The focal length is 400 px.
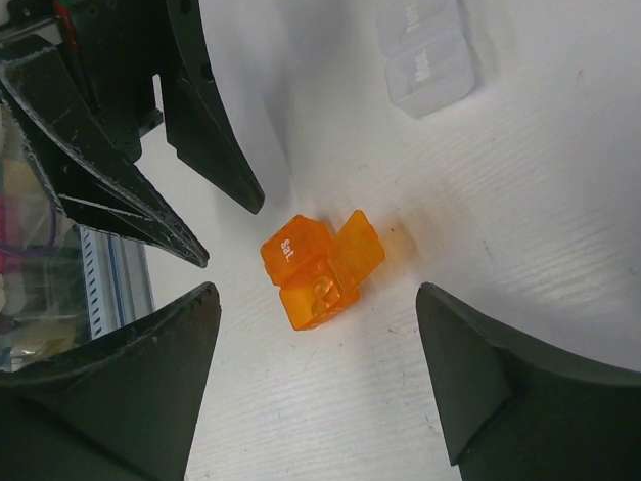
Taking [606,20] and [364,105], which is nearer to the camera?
[606,20]

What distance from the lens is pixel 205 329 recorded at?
132 mm

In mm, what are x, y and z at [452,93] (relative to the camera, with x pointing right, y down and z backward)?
(65, -72, -195)

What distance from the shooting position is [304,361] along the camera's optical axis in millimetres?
244

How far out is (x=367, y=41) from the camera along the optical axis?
24.1 cm

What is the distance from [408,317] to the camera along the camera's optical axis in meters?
0.206

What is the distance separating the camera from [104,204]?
7.97 inches

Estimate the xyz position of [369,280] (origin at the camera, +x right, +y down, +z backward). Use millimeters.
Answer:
(27, 23, -222)

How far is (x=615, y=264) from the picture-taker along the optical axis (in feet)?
0.512

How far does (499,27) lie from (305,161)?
0.130 m

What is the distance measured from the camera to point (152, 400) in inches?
3.54

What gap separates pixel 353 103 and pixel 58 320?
1.573 feet

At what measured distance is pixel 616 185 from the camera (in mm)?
159

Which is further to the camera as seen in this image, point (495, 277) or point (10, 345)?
point (10, 345)

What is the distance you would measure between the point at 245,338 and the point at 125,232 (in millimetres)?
107

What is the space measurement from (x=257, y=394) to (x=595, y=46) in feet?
0.863

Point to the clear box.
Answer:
(428, 56)
